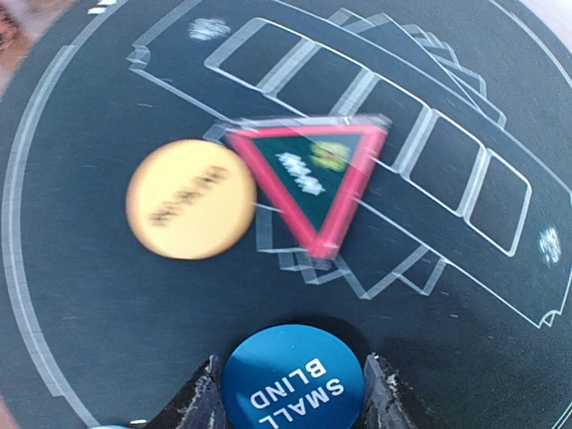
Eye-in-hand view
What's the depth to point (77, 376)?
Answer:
9 centimetres
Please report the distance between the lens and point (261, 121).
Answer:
13 centimetres
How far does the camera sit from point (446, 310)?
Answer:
11 centimetres
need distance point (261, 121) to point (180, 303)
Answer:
8 centimetres
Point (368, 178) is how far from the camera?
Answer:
12 centimetres
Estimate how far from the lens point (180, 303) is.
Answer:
11 centimetres
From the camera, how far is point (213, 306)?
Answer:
11 centimetres
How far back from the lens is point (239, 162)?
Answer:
12 centimetres
